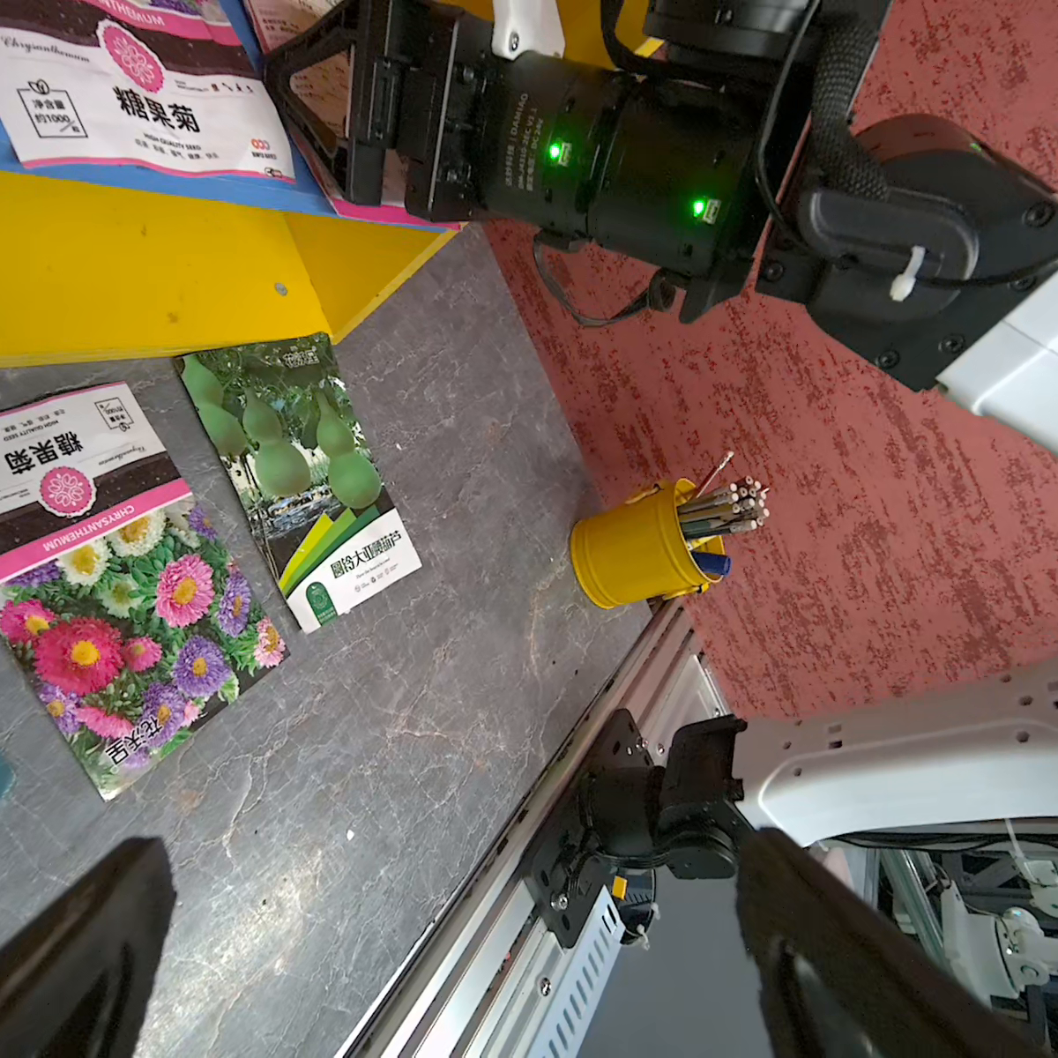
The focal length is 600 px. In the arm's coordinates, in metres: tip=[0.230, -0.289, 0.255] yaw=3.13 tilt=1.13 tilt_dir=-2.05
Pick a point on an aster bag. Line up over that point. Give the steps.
Aster bag: pixel (62, 512)
Where the gripper would land: (57, 851)
Error right in the picture ≈ -0.036 m
Error up in the picture ≈ 0.139 m
Picture right, in the arm's axes = (cos(yaw), sin(yaw)) = (cos(3.13), sin(3.13)) = (-1.000, 0.012)
Picture up, in the arm's axes = (-sin(yaw), cos(yaw)) = (-0.012, -1.000)
Move = error right × picture right + error up × picture up = -0.036 × (-1.000, 0.012) + 0.139 × (-0.012, -1.000) = (0.034, -0.139) m
New position = tip + move = (0.230, -0.289) + (0.034, -0.139) = (0.264, -0.428) m
Distance to move = √(0.034² + (-0.139)²) = 0.143 m
Already lined up (within 0.02 m)? 0.143 ≥ 0.02, so no
